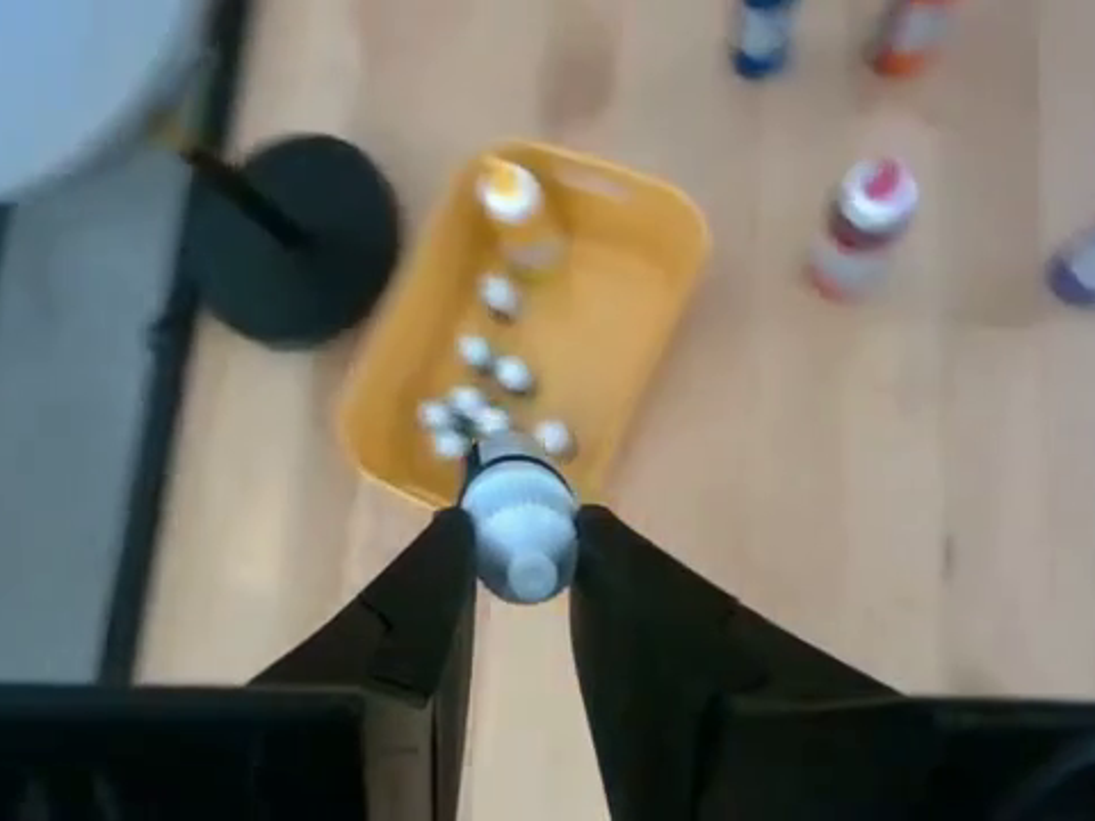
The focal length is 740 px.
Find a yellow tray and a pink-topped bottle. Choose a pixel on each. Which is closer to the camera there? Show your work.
Yellow tray: pixel (589, 331), depth ≈ 45.4 cm
Pink-topped bottle: pixel (874, 206), depth ≈ 33.2 cm
Compare the depths: 33.2 < 45.4
Closer: pink-topped bottle
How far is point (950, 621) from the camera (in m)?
0.373
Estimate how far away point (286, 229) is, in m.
0.488
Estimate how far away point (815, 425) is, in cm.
40.9
